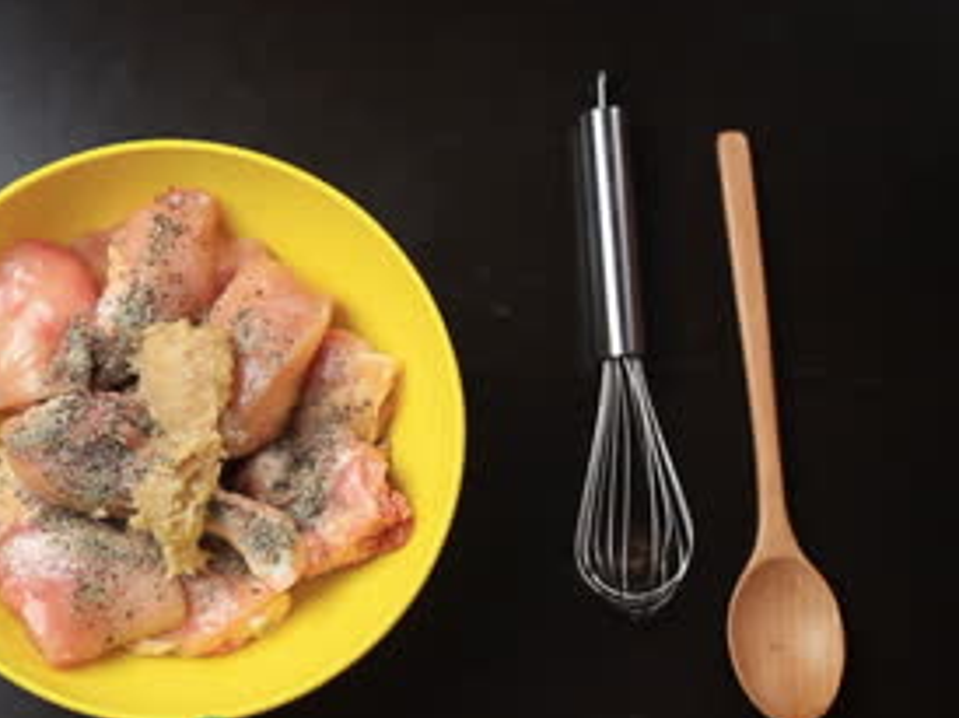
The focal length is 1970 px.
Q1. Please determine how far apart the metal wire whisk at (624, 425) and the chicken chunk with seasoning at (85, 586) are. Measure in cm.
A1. The metal wire whisk at (624, 425) and the chicken chunk with seasoning at (85, 586) are 27.1 cm apart.

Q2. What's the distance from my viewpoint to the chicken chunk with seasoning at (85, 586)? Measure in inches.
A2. The chicken chunk with seasoning at (85, 586) appears at a camera distance of 30.3 in.

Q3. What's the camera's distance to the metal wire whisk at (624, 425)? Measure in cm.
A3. From where the picture was taken, the metal wire whisk at (624, 425) is about 88.8 cm away.

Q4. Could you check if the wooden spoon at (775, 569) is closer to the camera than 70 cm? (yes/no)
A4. no

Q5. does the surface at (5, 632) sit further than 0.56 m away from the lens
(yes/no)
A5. yes

